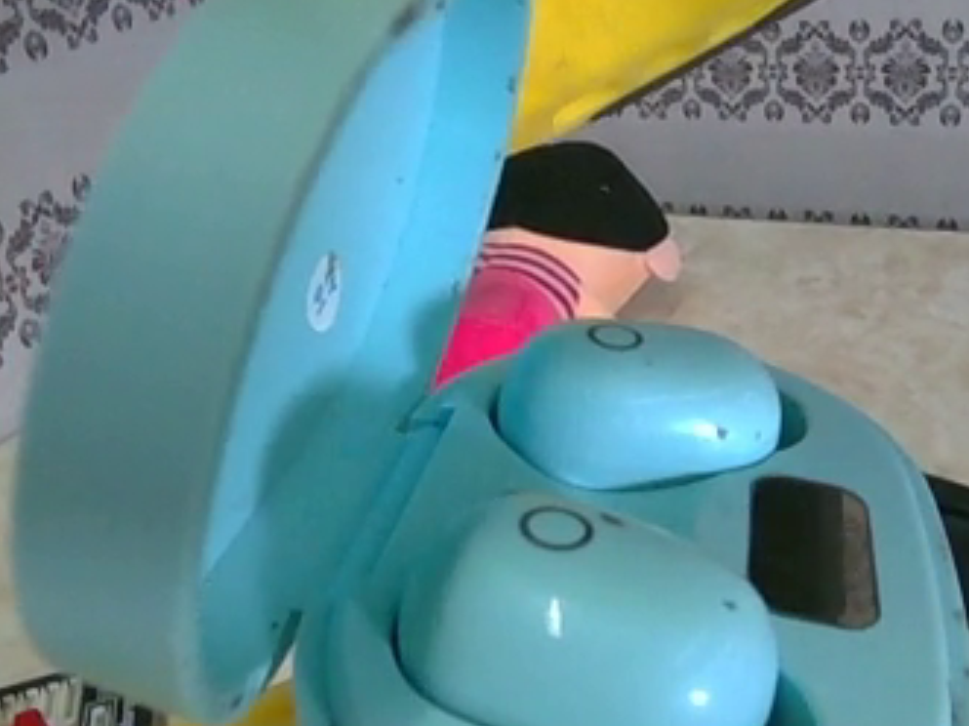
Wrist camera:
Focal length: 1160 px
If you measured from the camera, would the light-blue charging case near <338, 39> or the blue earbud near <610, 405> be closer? The light-blue charging case.
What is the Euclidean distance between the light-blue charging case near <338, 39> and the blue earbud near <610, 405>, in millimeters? 35mm.
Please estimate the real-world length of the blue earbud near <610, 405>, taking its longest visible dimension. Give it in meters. 0.020m.
